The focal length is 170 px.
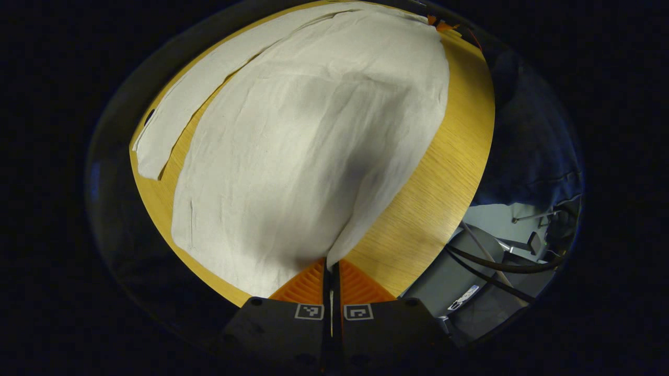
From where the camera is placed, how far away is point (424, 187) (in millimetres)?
131

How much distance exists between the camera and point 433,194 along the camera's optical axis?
0.130m

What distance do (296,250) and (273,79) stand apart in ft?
0.661

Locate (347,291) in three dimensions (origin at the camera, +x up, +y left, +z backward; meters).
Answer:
(-0.072, -0.009, -0.088)

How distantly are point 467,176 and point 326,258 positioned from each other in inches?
6.43

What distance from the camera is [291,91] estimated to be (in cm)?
13.3

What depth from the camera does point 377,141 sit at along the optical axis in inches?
5.16

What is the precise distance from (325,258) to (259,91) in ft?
0.662

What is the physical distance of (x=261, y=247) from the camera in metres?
0.142

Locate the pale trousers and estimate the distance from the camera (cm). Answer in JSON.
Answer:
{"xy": [292, 156], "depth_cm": 13.6}

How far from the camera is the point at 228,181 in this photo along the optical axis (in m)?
0.140

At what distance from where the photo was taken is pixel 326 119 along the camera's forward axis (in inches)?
5.23

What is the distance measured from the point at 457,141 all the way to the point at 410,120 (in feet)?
0.188

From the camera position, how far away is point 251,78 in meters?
0.135

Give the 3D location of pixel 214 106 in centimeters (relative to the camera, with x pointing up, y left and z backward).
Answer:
(11.6, 14.4, -13.9)
